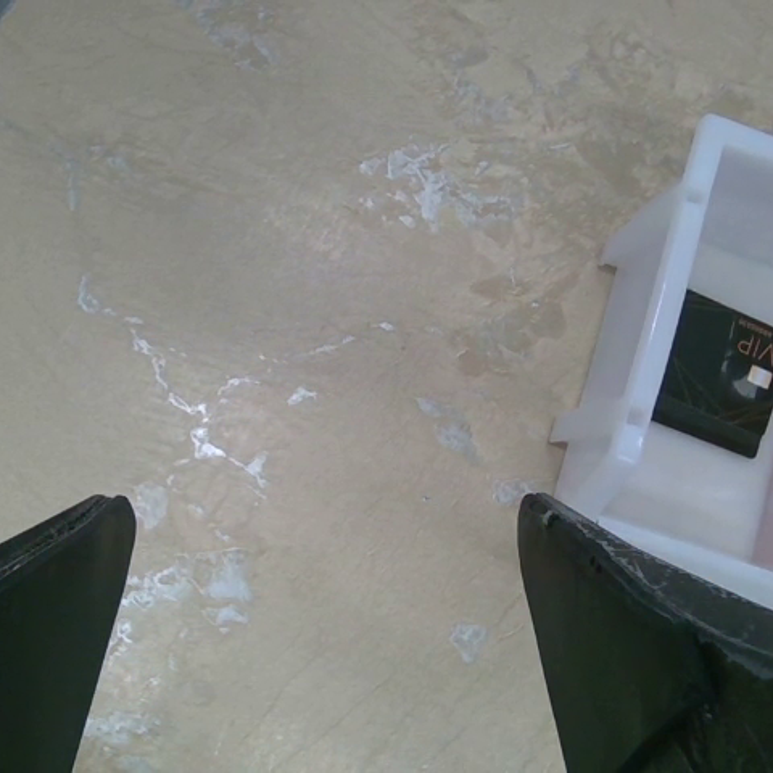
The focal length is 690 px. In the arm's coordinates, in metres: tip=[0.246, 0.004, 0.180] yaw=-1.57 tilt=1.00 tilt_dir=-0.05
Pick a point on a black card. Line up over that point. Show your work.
Black card: at (730, 353)
Spot straight below the gripper: (312, 508)
Gap right in the image ~ 0.199 m
Gap up in the image ~ 0.073 m
Image right, in the arm's axes = (cos(yaw), sin(yaw)) = (cos(-1.57), sin(-1.57)) = (0.001, -1.000)
Image up, in the arm's axes = (-sin(yaw), cos(yaw)) = (1.000, 0.001)
Move = gap right * image right + gap up * image up = 0.199 * (0.001, -1.000) + 0.073 * (1.000, 0.001) = (0.073, -0.199) m
Goal = tip + move = (0.246, 0.004) + (0.073, -0.199) = (0.319, -0.195) m
Length of the move = sqrt(0.073**2 + (-0.199)**2) = 0.212 m
Lined up already (within 0.02 m)? 0.212 >= 0.02, so no
